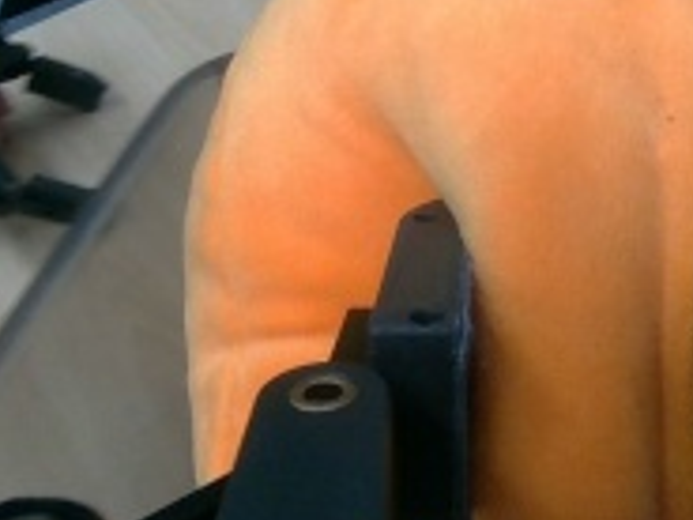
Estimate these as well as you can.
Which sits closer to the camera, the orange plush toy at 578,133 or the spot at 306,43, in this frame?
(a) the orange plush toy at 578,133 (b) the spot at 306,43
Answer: (a) the orange plush toy at 578,133
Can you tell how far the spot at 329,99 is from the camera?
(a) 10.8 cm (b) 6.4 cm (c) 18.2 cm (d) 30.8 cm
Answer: (a) 10.8 cm
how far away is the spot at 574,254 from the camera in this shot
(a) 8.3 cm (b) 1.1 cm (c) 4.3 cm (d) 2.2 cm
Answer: (a) 8.3 cm
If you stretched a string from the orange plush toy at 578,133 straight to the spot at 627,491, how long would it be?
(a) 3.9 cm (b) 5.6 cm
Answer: (a) 3.9 cm
